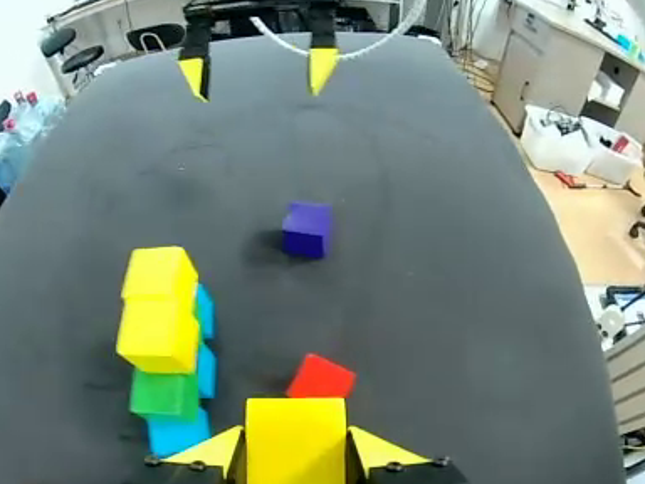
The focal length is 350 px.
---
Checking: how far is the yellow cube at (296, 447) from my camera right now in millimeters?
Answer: Around 92 mm.
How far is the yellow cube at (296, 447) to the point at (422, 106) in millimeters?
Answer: Around 440 mm.
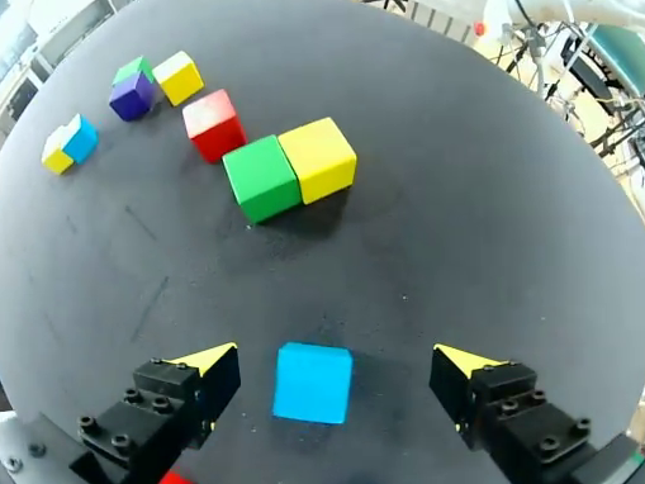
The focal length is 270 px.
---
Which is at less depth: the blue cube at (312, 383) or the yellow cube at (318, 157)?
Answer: The blue cube.
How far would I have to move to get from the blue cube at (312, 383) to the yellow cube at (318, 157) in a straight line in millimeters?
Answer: Around 102 mm.
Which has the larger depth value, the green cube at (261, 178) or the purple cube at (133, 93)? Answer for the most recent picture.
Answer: The purple cube.
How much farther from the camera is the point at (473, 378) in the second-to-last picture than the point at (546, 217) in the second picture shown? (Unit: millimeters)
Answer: 74 mm.
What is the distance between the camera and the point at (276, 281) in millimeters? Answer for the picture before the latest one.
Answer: Around 270 mm.
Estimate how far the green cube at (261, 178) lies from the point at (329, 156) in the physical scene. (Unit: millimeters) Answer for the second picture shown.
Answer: Around 35 mm.
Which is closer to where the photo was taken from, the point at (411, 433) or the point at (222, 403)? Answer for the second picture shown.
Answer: The point at (222, 403).
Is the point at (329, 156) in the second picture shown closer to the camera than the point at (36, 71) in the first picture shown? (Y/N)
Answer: Y.
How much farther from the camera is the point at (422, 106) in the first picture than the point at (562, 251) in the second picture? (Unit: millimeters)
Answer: 291 mm.
